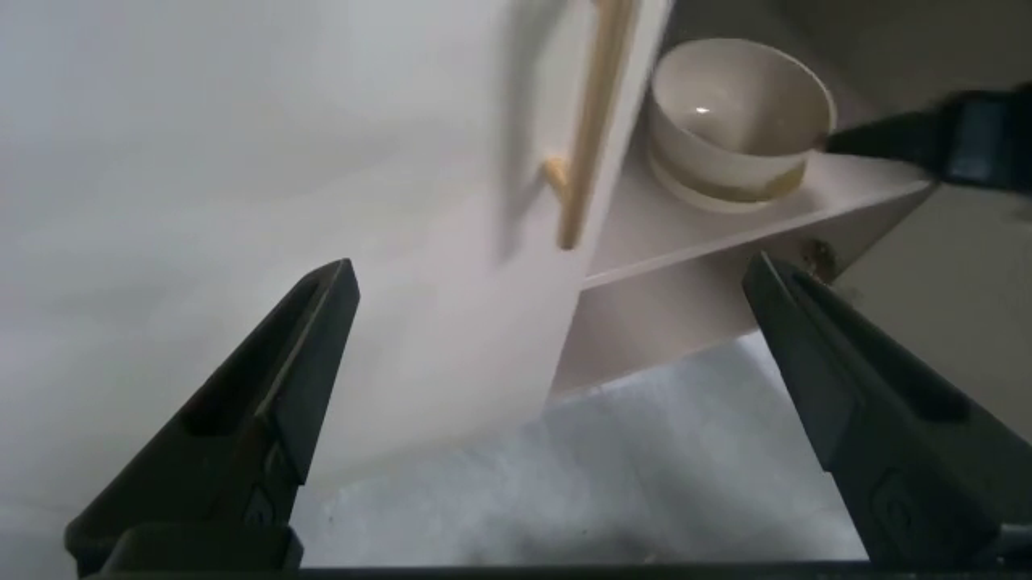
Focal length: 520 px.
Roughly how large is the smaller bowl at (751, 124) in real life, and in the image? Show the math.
Physical size ≈ 14.4 cm
Opposite edges: (649, 124), (834, 124)
Apparent size = 834 - 649 = 185 px
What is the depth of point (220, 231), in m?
0.194
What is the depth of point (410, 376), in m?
0.384
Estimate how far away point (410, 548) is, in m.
0.660
